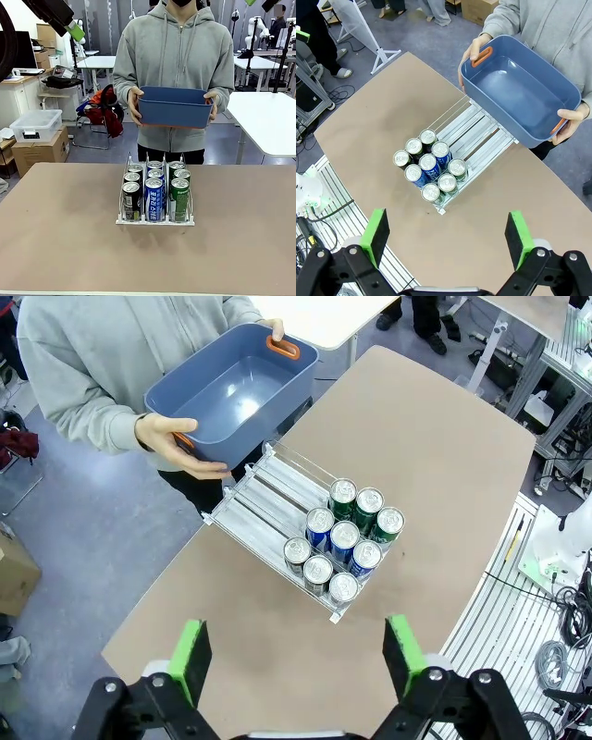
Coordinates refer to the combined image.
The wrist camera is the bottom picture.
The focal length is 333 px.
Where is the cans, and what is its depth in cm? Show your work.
Position in the image: (343, 549)
Edges: (330, 534), (354, 547)
Apparent span = √((354 − 330)² + (547 − 534)²) = 27 px
Actual span ≈ 4.7 cm
Depth = focal length × actual span / apparent span = 333 × 4.7 / 27 = 58.0 cm
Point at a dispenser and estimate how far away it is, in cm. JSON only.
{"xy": [264, 501], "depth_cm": 76.4}
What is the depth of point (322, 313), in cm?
104.8
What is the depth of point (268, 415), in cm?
52.2
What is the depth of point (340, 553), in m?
0.605
